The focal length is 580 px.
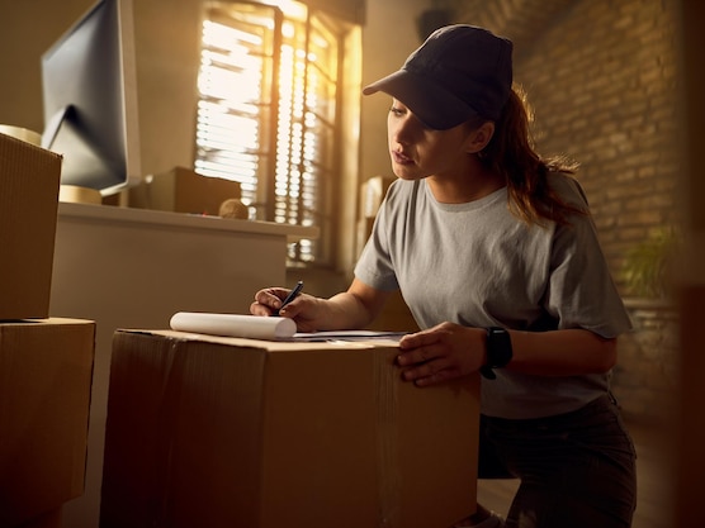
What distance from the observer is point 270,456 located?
517 millimetres

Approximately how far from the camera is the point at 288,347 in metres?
0.54

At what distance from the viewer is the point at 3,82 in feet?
7.23

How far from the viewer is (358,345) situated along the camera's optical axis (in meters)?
0.62

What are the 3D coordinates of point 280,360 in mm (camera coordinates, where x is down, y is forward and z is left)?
(86, 520, 64)

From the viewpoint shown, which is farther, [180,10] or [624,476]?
[180,10]

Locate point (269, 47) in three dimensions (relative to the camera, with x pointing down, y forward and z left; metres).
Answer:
(-1.16, 3.11, 0.45)

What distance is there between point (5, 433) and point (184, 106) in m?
2.27

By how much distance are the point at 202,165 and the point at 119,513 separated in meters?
2.34

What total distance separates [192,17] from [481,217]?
7.49ft

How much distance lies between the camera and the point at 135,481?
0.64 metres

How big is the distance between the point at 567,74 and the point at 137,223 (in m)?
4.03

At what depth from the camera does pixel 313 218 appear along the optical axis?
3.34 m

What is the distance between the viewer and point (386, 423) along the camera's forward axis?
24.3 inches

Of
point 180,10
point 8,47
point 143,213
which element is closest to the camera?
point 143,213

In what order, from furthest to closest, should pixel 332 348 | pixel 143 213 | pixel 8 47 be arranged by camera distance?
pixel 8 47, pixel 143 213, pixel 332 348

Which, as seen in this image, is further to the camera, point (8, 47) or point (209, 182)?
point (8, 47)

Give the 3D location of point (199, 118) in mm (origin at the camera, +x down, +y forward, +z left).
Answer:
(-711, 2818, 746)

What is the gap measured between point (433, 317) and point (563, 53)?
395cm

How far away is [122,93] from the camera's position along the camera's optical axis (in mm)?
1240

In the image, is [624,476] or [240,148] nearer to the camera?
[624,476]

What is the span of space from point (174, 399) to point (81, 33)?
126 centimetres

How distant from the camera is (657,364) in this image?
12.2 ft
